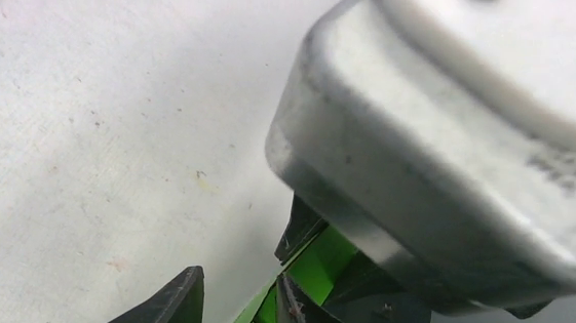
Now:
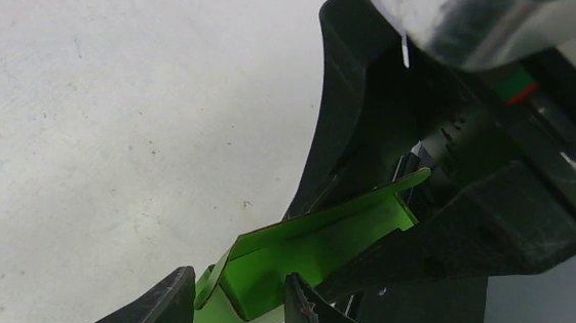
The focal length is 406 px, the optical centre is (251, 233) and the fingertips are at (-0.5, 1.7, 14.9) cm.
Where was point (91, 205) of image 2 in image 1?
[32, 186]
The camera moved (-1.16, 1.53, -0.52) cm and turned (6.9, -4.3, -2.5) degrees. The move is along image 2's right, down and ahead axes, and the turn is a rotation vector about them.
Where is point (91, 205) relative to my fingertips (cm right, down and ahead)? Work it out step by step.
Same point in image 1: (32, 186)
Lens distortion: small
With the camera's turn undone = (32, 186) rotated by (-6.9, 4.3, 2.5) degrees = (72, 227)
Disparity in y = 227 - 205 = 22 px
Pixels from centre = 227 - 233 = -6 px
Depth = (focal length * move down - pixels from centre * move ahead) / disparity = (406 * 1.53 - (-6) * (-0.52)) / 22 = (621.18 - 3.12) / 22 = 618.06 / 22 = 28.1 cm
Right of the camera = (x - centre x) * depth / focal length = (91 - 251) * 28.1 / 406 = -11.1 cm
Down from the camera = (y - centre y) * depth / focal length = (205 - 233) * 28.1 / 406 = -1.9 cm
From the fingertips = (right, down, depth) - fingertips = (-11.1, -1.9, 28.1) - (-0.5, 1.7, 14.9) = (-10.6, -3.6, 13.2) cm
Is that point where the fingertips would close? no
